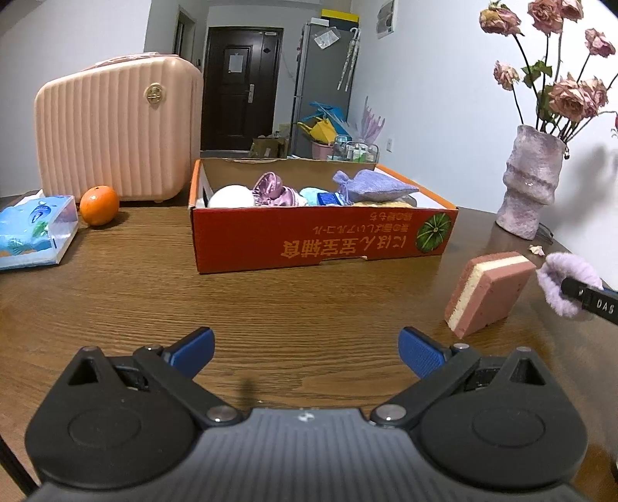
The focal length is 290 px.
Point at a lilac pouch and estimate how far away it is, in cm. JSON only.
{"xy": [370, 185], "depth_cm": 34.9}
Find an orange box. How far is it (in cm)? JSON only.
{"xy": [247, 238], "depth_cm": 27.0}
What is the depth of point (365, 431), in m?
0.053
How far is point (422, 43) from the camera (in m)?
1.204
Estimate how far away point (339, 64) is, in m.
2.413
